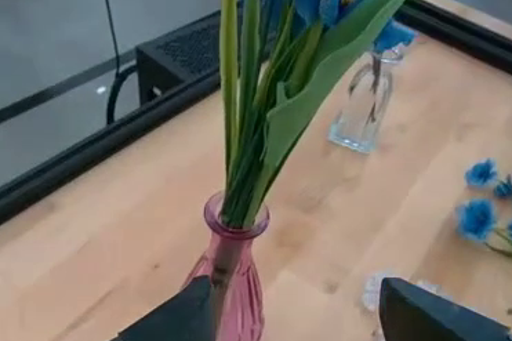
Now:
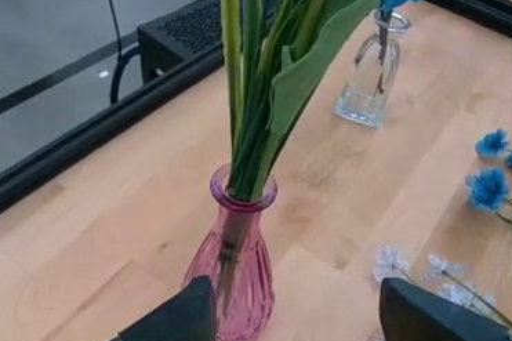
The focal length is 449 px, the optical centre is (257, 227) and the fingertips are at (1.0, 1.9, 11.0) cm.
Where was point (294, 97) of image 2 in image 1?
[288, 131]
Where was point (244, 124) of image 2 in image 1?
[239, 153]
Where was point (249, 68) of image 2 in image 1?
[245, 100]
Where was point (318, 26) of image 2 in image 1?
[311, 67]
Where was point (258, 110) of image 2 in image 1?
[253, 140]
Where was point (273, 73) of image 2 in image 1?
[268, 108]
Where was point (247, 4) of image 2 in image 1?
[245, 41]
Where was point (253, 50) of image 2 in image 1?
[249, 83]
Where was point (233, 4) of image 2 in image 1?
[232, 41]
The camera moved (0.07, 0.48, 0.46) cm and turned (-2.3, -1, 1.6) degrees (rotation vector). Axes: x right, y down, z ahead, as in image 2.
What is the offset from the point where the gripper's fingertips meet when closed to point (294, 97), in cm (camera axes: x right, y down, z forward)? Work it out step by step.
In image 1: (288, 131)
Lens distortion: small
Without the rotation = (288, 131) rotated by (2.3, 1, -1.6) degrees = (293, 111)
Parallax in y = 111 - 97 = 14 px
Pixels from centre = 111 - 227 = -116 px
Depth = (focal length * move down - pixels from centre * move ahead) / parallax = (449 * 0.48 - (-116) * 0.46) / 14 = (215.52 - (-53.36)) / 14 = 268.88 / 14 = 19.2 cm
Right of the camera = (x - centre x) * depth / focal length = (294 - 257) * 19.2 / 449 = 1.6 cm
Down from the camera = (y - centre y) * depth / focal length = (97 - 227) * 19.2 / 449 = -5.6 cm
Offset = (right, down, depth) - fingertips = (1.6, -5.6, 19.2) - (1.0, 1.9, 11.0) = (0.6, -7.5, 8.2) cm
If I closed now, would that point be between the fingertips? no
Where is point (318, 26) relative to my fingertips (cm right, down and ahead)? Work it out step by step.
In image 1: (311, 67)
Lens distortion: small
Without the rotation = (311, 67) rotated by (2.3, 1, -1.6) degrees = (315, 44)
Parallax in y = 44 - 26 = 18 px
Pixels from centre = 44 - 227 = -183 px
Depth = (focal length * move down - pixels from centre * move ahead) / parallax = (449 * 0.48 - (-183) * 0.46) / 18 = (215.52 - (-84.18)) / 18 = 299.7 / 18 = 16.6 cm
Right of the camera = (x - centre x) * depth / focal length = (318 - 257) * 16.6 / 449 = 2.3 cm
Down from the camera = (y - centre y) * depth / focal length = (26 - 227) * 16.6 / 449 = -7.4 cm
Offset = (right, down, depth) - fingertips = (2.3, -7.4, 16.6) - (1.0, 1.9, 11.0) = (1.3, -9.3, 5.6) cm
If I closed now, would that point be between the fingertips? no
